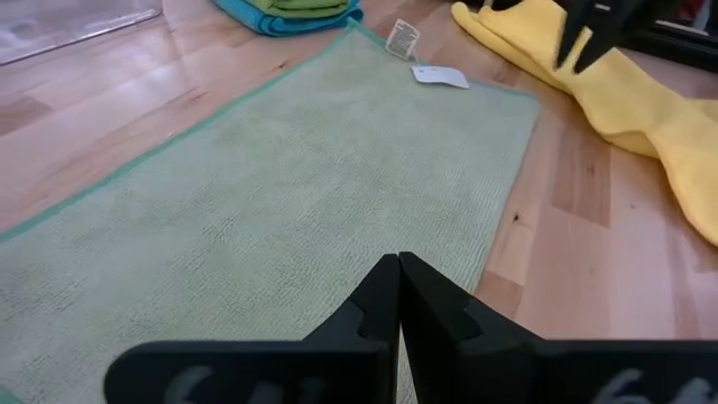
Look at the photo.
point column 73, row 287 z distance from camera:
159 mm
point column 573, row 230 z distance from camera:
224 mm
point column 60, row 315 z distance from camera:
150 mm
